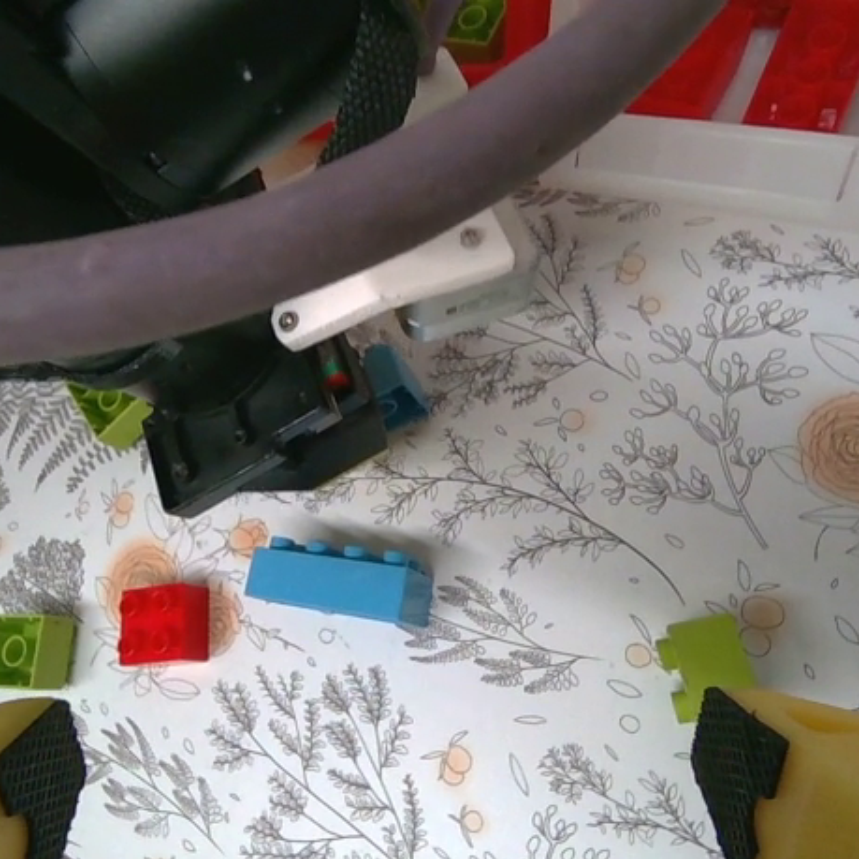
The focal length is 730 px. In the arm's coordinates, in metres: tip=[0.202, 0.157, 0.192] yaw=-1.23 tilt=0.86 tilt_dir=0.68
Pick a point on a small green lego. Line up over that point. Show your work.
Small green lego: pixel (702, 646)
Going straight down, the gripper lands at: (573, 721)
Error right in the picture ≈ 0.044 m
Error up in the picture ≈ 0.020 m
Picture right, in the arm's axes = (cos(yaw), sin(yaw)) = (cos(-1.23), sin(-1.23)) = (0.334, -0.942)
Picture up, in the arm's axes = (-sin(yaw), cos(yaw)) = (0.942, 0.334)
Move = error right × picture right + error up × picture up = 0.044 × (0.334, -0.942) + 0.020 × (0.942, 0.334) = (0.034, -0.035) m
Target = tip + move = (0.202, 0.157) + (0.034, -0.035) = (0.236, 0.122) m
Length of the move = √(0.034² + (-0.035)²) = 0.049 m
Already lined up (within 0.02 m)? 0.049 ≥ 0.02, so no
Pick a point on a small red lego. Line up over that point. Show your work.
Small red lego: pixel (167, 618)
Going straight down, the gripper lands at: (573, 721)
Error right in the picture ≈ -0.156 m
Error up in the picture ≈ 0.043 m
Picture right, in the arm's axes = (cos(yaw), sin(yaw)) = (cos(-1.23), sin(-1.23)) = (0.334, -0.942)
Picture up, in the arm's axes = (-sin(yaw), cos(yaw)) = (0.942, 0.334)
Move = error right × picture right + error up × picture up = -0.156 × (0.334, -0.942) + 0.043 × (0.942, 0.334) = (-0.012, 0.161) m
Target = tip + move = (0.202, 0.157) + (-0.012, 0.161) = (0.190, 0.318) m
Length of the move = √((-0.012)² + 0.161²) = 0.161 m
Already lined up (within 0.02 m)? 0.161 ≥ 0.02, so no
